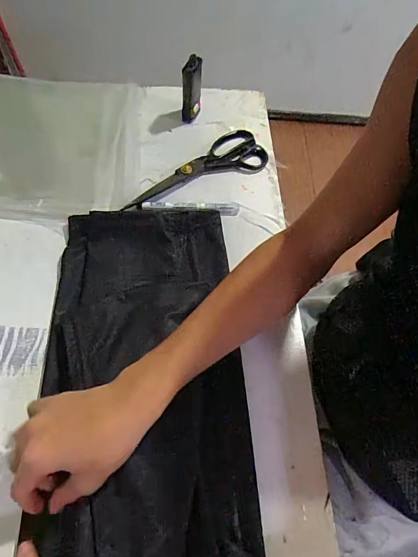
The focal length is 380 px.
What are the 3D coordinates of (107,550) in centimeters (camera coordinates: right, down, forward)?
(-8.4, 22.7, 31.4)

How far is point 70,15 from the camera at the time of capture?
44.9 cm

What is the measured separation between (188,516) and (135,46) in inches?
21.00

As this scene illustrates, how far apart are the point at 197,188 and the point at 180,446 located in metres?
0.332

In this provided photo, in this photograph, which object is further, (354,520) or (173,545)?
(354,520)

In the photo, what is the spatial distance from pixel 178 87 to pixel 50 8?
22.4cm

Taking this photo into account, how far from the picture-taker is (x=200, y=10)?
43.3cm

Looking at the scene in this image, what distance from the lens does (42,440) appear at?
0.981ft

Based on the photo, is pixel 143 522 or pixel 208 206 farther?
pixel 208 206

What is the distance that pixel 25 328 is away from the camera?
427 millimetres

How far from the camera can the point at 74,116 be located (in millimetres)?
706

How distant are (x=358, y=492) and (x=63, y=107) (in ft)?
2.414

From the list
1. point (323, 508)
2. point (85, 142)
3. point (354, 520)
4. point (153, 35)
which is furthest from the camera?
point (85, 142)

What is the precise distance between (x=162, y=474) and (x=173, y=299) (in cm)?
17.6

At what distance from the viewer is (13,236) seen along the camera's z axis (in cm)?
48.2

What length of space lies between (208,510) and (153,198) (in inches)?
14.54

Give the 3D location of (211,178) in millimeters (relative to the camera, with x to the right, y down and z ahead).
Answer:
(3, -144, 541)

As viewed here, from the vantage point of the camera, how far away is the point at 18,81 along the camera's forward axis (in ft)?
2.002

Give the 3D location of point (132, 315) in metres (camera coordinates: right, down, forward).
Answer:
(-0.085, 0.041, 0.416)

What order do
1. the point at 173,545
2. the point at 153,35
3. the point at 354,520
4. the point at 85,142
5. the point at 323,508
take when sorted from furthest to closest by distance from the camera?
1. the point at 85,142
2. the point at 153,35
3. the point at 354,520
4. the point at 323,508
5. the point at 173,545

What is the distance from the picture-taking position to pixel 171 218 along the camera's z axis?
1.601 ft

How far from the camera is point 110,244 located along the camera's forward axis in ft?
1.497

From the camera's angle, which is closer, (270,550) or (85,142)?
(270,550)
